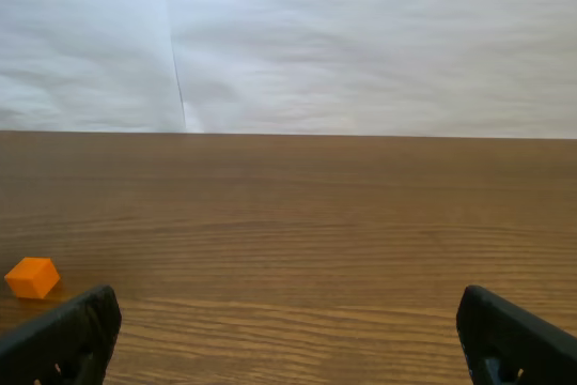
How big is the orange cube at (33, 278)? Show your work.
Physical size ≈ 4.4 cm
Edges: (16, 296), (50, 261)
Apparent size = √((50 − 16)² + (296 − 261)²) = 49 px
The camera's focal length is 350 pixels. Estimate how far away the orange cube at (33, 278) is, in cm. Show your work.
Distance from the camera = focal length × physical size ÷ apparent size = 350 × 4.4 ÷ 49 = 31.4 cm
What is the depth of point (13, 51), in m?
0.593
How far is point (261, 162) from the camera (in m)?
0.550
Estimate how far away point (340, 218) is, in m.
0.424
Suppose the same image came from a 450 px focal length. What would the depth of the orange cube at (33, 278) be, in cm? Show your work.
Distance from the camera = focal length × physical size ÷ apparent size = 450 × 4.4 ÷ 49 = 40.4 cm
